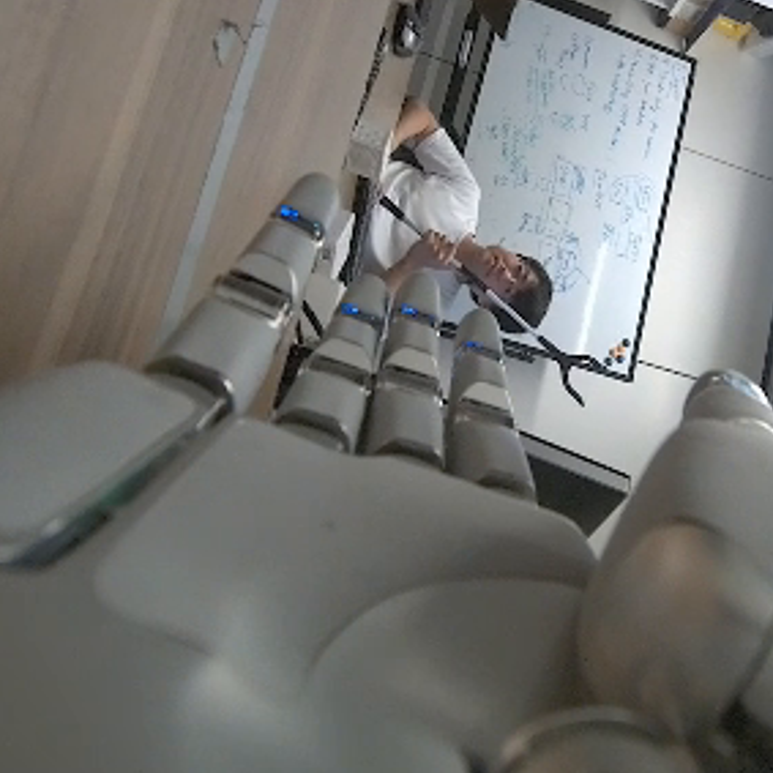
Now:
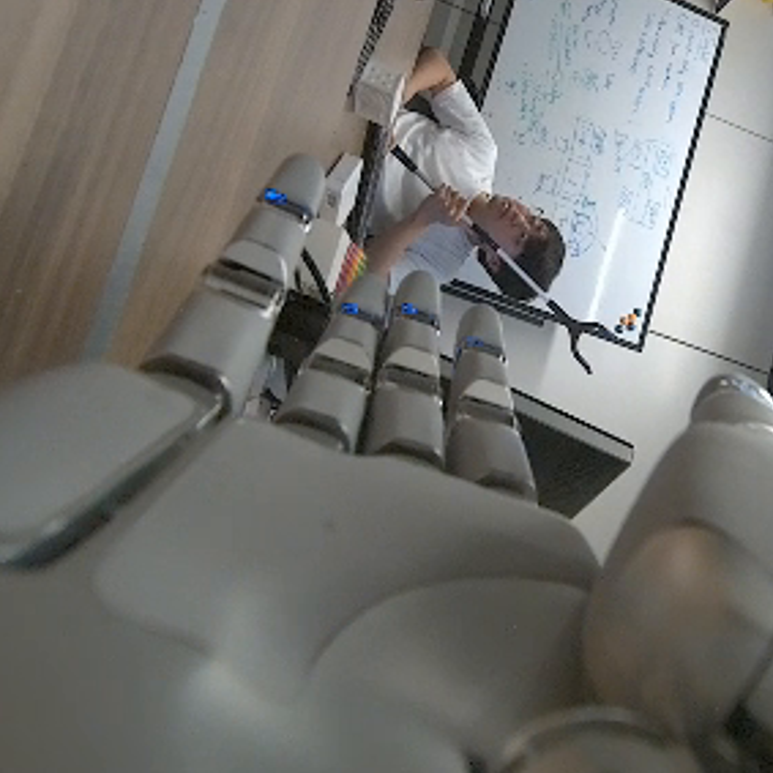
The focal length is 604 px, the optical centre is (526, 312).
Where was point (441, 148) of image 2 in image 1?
[427, 194]
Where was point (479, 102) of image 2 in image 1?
[461, 147]
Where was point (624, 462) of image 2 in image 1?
[621, 493]
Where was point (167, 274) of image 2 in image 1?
hidden
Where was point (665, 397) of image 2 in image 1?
[656, 425]
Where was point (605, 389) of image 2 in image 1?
[598, 421]
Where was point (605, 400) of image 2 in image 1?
[598, 432]
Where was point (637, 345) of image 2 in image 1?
[627, 376]
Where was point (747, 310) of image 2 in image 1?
[732, 334]
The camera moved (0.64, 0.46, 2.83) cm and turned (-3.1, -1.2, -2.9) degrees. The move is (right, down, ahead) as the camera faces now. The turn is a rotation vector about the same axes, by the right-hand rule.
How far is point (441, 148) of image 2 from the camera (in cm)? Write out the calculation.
Match in image 1: (427, 194)
Lens distortion: small, but non-square pixels can throw off triangulation
Depth by eye ~ 164.1 cm
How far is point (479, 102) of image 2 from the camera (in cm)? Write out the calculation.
Match in image 1: (461, 147)
Lens distortion: small, but non-square pixels can throw off triangulation
Depth by eye ~ 204.8 cm
